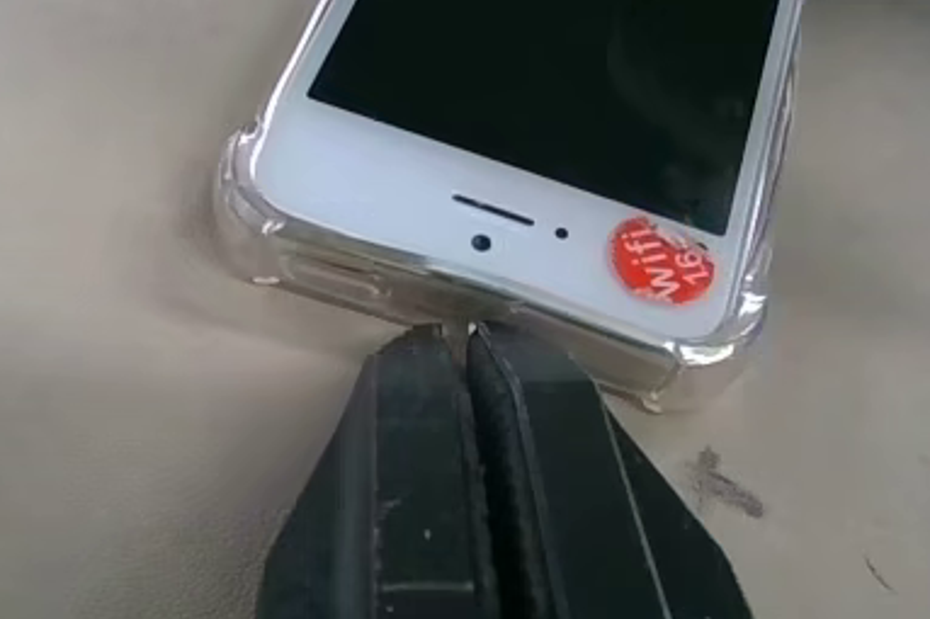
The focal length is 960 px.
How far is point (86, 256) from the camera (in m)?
0.11
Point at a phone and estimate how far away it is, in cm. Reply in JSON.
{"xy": [528, 110], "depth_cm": 11.4}
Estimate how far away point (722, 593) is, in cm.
6.0
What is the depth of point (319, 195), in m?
0.10
